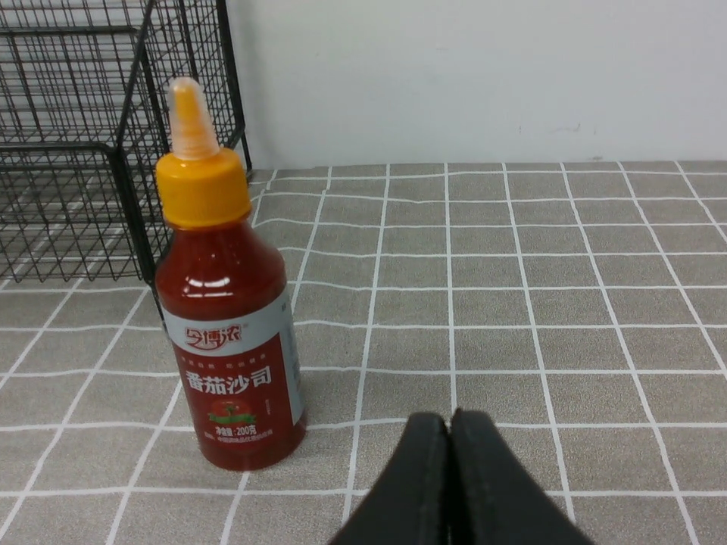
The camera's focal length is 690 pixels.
Operator: Taking the rack located at x=53, y=69 as the fixed target, in which direction, right or left, must the red sauce bottle located at x=221, y=278 travel within the frame?
A: left
B: right
Robot: A
Operator: Tell me whether the red sauce bottle located at x=221, y=278 has to head closer to the camera or farther from the camera to reach the rack located at x=53, y=69.
A: closer
B: farther
Robot: B
Operator: If the red sauce bottle located at x=221, y=278 were slid to the rack located at x=53, y=69, which way would it move in the image, down or up?
A: down
B: up
Robot: B
